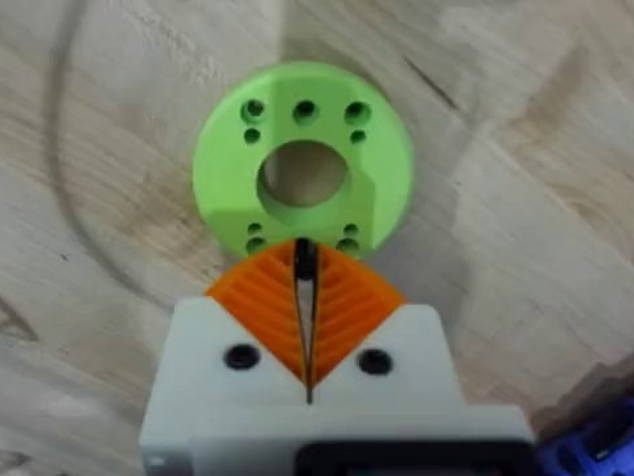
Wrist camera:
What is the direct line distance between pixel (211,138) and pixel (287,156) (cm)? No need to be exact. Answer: 4 cm
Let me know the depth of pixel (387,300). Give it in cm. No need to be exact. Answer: 17 cm
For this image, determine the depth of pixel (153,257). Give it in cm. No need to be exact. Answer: 23 cm
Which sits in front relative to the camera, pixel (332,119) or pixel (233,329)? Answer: pixel (233,329)
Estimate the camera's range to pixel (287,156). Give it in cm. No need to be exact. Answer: 20 cm
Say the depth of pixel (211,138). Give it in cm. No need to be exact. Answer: 18 cm
